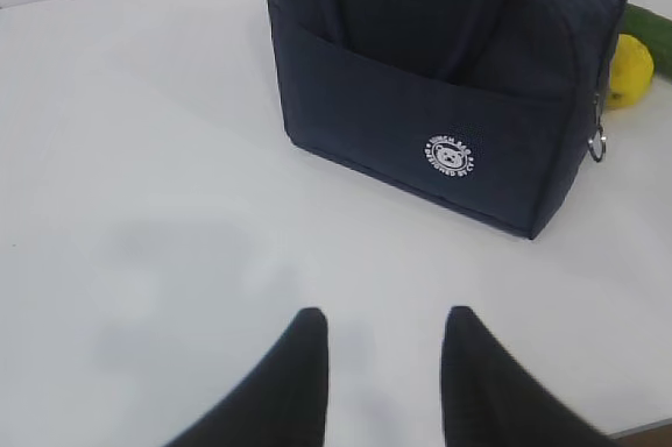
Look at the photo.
The move that takes the tool tip to the lunch bag at (443,66), in its own frame, is 37 mm to the right, 25 mm up and 235 mm forward.
